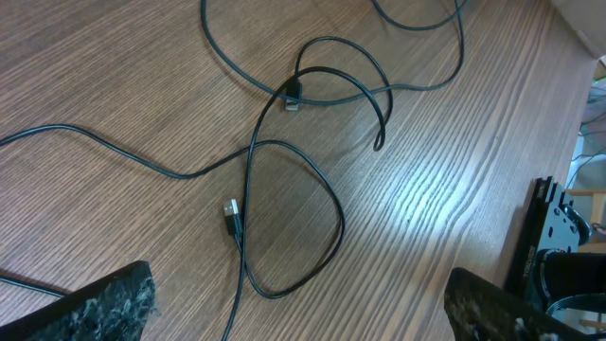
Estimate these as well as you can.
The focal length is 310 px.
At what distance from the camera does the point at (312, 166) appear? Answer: The camera is 11.8 inches from the point at (312, 166).
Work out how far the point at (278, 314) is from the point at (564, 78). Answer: Roughly 25.7 inches in a straight line.
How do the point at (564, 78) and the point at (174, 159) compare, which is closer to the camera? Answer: The point at (174, 159) is nearer.
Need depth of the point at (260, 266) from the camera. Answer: I'd say 10.3 inches.
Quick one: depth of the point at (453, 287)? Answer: It's about 3.6 inches away.
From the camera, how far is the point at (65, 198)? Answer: I'd say 8.5 inches.
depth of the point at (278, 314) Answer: Somewhere near 10.1 inches.
